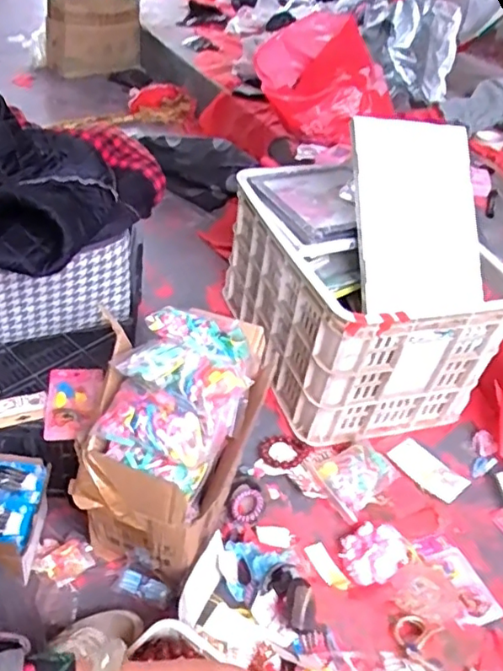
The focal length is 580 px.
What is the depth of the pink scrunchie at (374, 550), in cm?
87.8
